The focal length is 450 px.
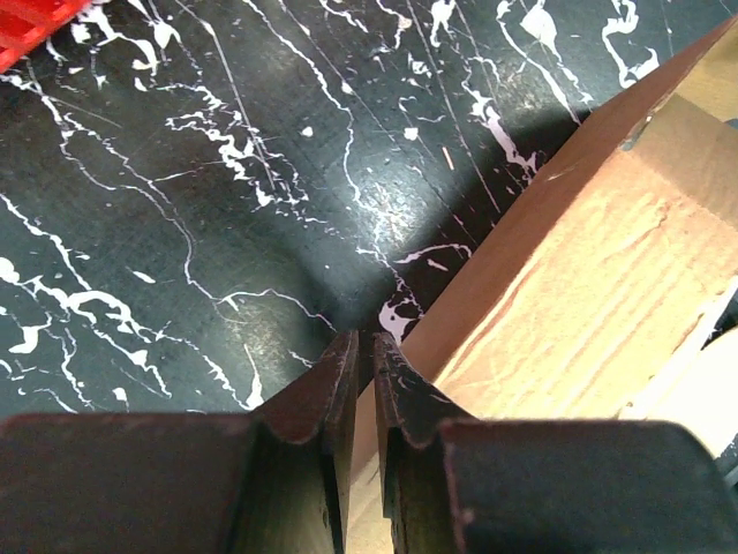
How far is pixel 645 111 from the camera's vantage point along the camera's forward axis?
0.464 ft

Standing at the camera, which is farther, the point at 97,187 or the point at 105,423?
the point at 97,187

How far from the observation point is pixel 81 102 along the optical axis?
19.5cm

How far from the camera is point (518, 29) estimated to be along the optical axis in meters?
0.212

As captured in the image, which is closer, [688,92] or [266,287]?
[688,92]

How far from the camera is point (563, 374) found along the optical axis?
136mm

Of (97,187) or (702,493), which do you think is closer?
(702,493)

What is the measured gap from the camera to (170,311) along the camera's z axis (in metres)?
0.214

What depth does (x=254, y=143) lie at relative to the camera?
0.206m

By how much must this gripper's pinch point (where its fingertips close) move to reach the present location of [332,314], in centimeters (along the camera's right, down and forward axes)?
(-1.7, -0.3, 7.4)

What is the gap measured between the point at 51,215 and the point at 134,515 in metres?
0.219

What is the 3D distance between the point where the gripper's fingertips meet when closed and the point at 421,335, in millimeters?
59

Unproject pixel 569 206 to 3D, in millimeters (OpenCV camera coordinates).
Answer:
(61, -23, 138)

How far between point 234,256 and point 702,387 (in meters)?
0.266

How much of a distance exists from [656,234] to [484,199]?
99 millimetres

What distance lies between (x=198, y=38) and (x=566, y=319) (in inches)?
7.46

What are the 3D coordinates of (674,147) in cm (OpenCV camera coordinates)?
(9.4, -4.1, 13.7)

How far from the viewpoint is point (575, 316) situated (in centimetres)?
13.6

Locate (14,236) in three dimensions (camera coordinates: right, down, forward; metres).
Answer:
(-0.161, -0.020, 0.200)

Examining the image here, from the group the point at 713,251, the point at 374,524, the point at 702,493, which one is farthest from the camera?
the point at 374,524

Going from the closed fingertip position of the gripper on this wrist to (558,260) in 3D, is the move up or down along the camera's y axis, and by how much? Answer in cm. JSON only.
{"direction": "up", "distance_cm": 2.6}

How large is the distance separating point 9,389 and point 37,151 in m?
0.112

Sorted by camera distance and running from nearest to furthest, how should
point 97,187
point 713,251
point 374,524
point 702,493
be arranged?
point 702,493
point 713,251
point 374,524
point 97,187

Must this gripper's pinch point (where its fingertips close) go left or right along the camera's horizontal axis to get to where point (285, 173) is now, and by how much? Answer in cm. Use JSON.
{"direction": "left", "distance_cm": 3.8}

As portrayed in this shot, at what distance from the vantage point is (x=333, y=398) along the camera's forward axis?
0.289 feet

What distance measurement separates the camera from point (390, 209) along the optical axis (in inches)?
8.61

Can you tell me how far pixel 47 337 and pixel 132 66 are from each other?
0.428ft
